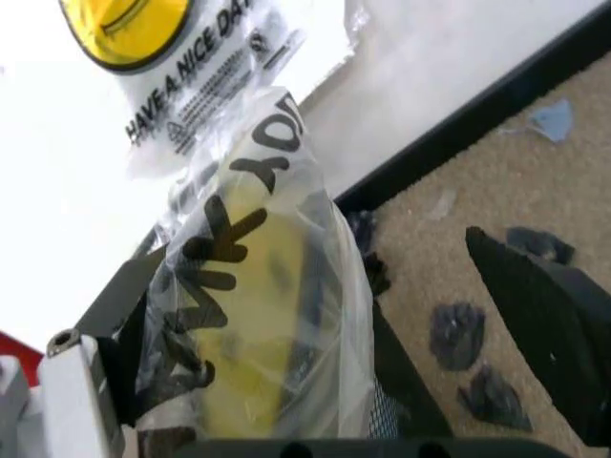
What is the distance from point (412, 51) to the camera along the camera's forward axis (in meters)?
0.384

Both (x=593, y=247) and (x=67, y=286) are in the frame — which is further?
(x=67, y=286)

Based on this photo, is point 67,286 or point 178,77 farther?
point 67,286

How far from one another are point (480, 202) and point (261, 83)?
0.969 ft

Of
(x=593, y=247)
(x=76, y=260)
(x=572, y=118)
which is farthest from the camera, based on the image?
(x=76, y=260)

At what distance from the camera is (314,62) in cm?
33.2

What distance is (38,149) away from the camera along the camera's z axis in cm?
45.0

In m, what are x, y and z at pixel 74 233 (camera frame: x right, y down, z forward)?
(-0.401, 0.003, 0.537)

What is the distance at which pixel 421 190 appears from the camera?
462 millimetres

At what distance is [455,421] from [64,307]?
0.762 m

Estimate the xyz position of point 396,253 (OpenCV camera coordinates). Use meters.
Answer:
(0.134, 0.024, 0.440)

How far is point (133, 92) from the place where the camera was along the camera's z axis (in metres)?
0.340

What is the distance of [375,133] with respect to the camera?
0.444 meters

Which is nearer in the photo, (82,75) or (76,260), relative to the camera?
(82,75)

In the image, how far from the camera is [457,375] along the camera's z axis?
0.321 meters

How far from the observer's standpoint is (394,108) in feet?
1.394

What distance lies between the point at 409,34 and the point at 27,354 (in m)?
1.014

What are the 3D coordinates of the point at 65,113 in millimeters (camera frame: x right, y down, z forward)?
(-322, -120, 414)

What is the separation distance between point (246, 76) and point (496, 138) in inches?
13.34

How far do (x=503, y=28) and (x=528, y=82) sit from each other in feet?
0.265

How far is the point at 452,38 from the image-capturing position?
1.201 feet

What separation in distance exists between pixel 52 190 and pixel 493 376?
63.8cm

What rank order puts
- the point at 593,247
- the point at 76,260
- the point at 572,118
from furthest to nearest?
1. the point at 76,260
2. the point at 572,118
3. the point at 593,247
